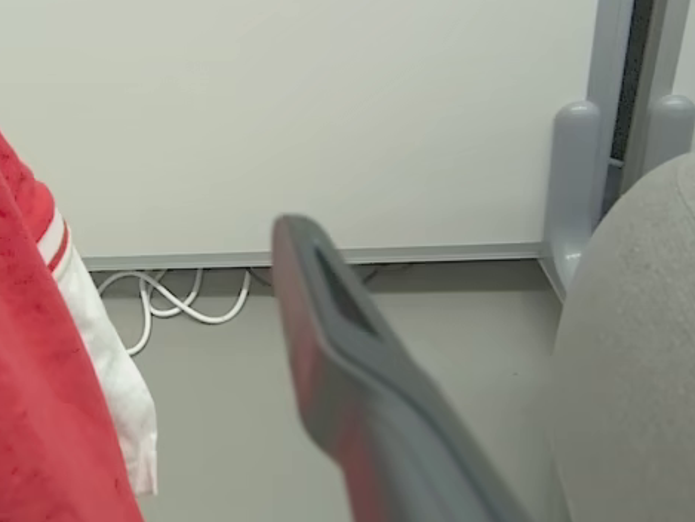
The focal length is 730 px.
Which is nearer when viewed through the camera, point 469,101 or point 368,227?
point 469,101

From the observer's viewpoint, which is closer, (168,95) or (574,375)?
(574,375)

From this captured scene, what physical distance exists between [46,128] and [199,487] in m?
0.400

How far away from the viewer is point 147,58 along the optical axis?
27.09 inches

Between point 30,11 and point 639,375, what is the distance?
58.6 cm

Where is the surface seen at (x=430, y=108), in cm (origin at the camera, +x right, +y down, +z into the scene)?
(7.8, -14.9, 74.6)

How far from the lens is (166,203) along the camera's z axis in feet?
2.601

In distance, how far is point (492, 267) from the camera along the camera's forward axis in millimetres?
941

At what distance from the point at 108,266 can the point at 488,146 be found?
0.440 m

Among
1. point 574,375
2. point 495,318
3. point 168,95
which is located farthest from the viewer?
point 495,318

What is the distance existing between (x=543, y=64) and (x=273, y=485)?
1.508ft

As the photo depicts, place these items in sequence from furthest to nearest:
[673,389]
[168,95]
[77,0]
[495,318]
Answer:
[495,318] → [168,95] → [77,0] → [673,389]

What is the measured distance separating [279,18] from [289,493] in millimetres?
437

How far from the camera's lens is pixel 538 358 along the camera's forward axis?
82.3 cm

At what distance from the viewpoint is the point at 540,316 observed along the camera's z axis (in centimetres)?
87.0

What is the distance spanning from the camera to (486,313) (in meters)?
0.874

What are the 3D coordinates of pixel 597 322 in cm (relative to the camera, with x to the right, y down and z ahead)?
(14.0, 3.4, 48.0)

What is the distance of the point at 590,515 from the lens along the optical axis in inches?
19.00

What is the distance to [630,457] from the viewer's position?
0.425 metres

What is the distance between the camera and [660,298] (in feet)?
1.373

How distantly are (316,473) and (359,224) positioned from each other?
269mm

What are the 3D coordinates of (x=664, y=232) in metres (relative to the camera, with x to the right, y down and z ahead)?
(0.163, -0.017, 0.443)

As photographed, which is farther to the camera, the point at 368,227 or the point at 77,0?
the point at 368,227
